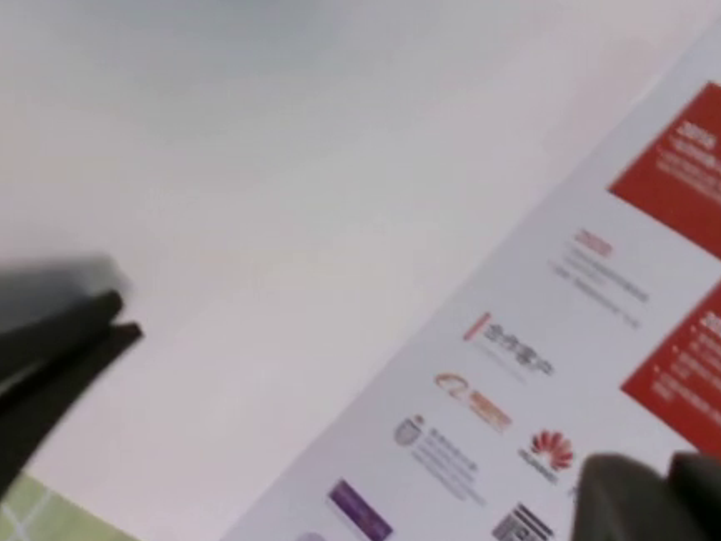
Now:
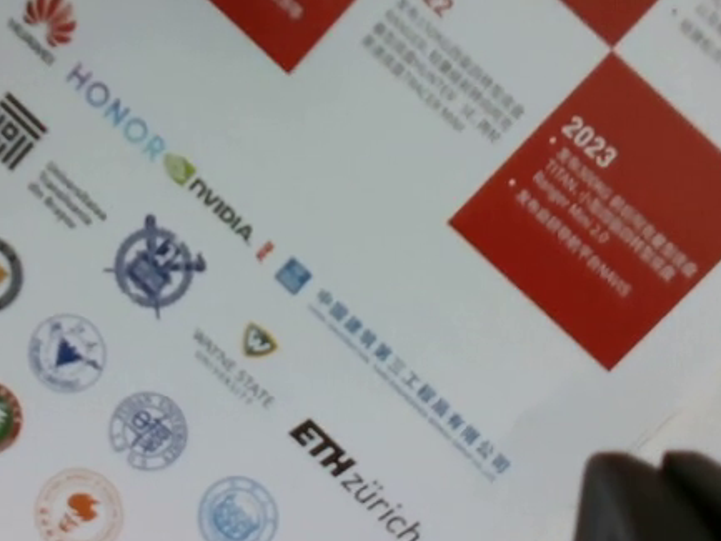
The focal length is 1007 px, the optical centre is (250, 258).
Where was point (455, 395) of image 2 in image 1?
out of view
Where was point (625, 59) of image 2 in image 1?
out of view
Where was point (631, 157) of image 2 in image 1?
out of view
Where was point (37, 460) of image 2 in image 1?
out of view
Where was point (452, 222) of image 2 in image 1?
out of view
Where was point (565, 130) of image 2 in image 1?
out of view
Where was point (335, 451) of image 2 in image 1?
out of view
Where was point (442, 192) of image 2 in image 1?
out of view
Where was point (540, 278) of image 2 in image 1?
out of view
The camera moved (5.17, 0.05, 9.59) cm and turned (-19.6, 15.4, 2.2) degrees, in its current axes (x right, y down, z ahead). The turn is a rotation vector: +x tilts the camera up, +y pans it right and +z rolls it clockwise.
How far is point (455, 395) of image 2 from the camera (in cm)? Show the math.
Same point in image 1: out of view, so can't triangulate
Depth by eye: about 21.7 cm
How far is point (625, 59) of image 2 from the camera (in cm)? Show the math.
Same point in image 1: out of view, so can't triangulate
Depth by eye: about 21.3 cm
